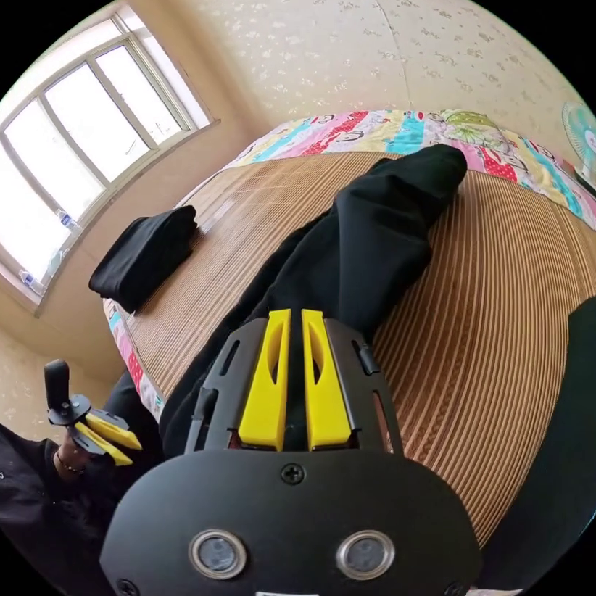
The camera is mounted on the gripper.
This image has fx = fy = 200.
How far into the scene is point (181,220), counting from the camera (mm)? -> 488 millimeters.
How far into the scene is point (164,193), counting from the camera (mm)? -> 1128 millimeters.
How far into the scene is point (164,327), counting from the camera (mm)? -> 371 millimeters.
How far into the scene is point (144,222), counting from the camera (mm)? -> 532 millimeters.
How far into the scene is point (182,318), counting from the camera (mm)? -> 366 millimeters.
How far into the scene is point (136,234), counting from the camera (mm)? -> 497 millimeters.
